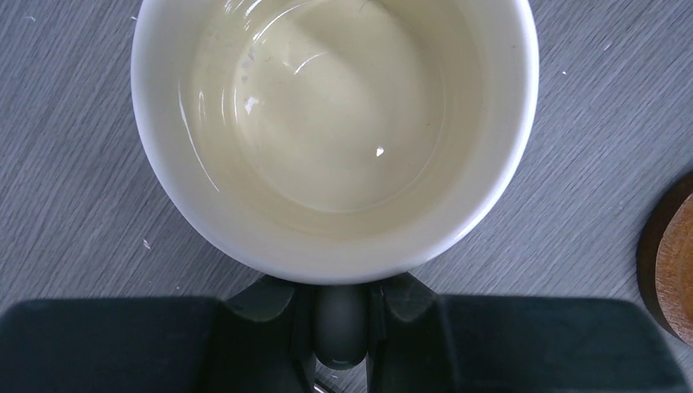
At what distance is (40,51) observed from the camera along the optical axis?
6.62 inches

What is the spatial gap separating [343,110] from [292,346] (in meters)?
0.092

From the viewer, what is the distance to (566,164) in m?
0.171

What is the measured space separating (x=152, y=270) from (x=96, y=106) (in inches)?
3.43

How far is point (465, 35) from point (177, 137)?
0.274 feet

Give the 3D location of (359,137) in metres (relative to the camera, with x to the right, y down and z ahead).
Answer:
(0.005, -0.023, 0.136)

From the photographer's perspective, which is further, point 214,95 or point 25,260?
point 25,260

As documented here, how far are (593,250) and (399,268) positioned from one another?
0.472 ft

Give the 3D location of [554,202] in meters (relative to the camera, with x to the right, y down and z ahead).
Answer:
(0.104, 0.002, 0.175)

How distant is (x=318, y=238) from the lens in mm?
100

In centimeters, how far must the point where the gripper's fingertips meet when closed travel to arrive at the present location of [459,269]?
7.2

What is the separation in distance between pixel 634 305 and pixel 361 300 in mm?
73

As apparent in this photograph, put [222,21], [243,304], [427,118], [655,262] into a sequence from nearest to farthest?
1. [243,304]
2. [222,21]
3. [427,118]
4. [655,262]

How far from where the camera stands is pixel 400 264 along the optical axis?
0.090m

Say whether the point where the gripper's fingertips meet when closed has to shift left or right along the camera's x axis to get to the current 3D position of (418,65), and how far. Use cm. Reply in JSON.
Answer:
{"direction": "right", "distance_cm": 2.9}

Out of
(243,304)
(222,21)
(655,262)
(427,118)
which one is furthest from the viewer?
(655,262)

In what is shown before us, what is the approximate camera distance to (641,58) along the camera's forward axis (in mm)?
162

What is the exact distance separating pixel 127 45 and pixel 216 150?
0.105 meters

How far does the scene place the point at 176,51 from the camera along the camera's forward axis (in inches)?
3.71

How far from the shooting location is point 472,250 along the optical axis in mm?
181

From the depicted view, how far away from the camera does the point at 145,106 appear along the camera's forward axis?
89 mm

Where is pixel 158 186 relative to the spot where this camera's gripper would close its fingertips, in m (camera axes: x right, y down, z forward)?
(-0.093, -0.024, 0.029)

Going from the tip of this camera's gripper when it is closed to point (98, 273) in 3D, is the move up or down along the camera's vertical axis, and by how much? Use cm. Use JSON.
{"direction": "down", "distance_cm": 2.2}

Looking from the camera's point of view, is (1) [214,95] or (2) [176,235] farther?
(2) [176,235]

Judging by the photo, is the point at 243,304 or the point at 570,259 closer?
the point at 243,304

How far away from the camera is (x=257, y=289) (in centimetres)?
8.7

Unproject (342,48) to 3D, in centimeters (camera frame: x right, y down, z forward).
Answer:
(-0.2, -5.7, 13.3)
